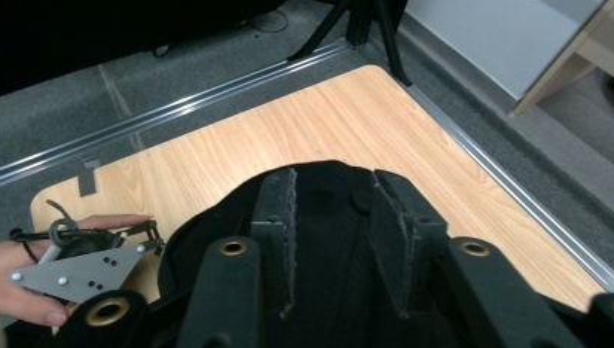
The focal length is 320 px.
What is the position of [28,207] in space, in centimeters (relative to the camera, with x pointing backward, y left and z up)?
(-107.5, 93.6, -11.3)

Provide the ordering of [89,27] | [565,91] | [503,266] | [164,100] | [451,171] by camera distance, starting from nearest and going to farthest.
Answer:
[503,266], [451,171], [89,27], [164,100], [565,91]

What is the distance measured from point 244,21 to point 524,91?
4.307ft

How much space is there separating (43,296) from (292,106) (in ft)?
1.338

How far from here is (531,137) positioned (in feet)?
4.381

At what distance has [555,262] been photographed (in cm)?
42.9

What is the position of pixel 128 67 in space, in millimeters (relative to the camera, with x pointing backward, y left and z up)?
(-1425, 792, 472)

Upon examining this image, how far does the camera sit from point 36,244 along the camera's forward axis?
0.293 m

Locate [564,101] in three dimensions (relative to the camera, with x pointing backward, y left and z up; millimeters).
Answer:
(-1457, -1164, 327)

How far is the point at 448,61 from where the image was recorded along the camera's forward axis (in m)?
1.533

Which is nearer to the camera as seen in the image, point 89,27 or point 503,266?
point 503,266

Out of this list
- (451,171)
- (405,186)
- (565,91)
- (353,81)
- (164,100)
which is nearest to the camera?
(405,186)

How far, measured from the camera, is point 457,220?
17.83 inches

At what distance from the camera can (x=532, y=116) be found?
1.399m

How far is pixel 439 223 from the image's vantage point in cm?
7.2

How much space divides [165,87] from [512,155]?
145.7 cm

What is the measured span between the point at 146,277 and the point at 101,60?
122.1 cm

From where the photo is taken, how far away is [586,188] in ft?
3.980

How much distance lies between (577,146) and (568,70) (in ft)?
1.016

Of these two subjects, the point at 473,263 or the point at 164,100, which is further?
the point at 164,100

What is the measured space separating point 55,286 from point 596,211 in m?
1.542

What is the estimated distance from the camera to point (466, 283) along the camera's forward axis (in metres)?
0.059

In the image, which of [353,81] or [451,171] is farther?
[353,81]
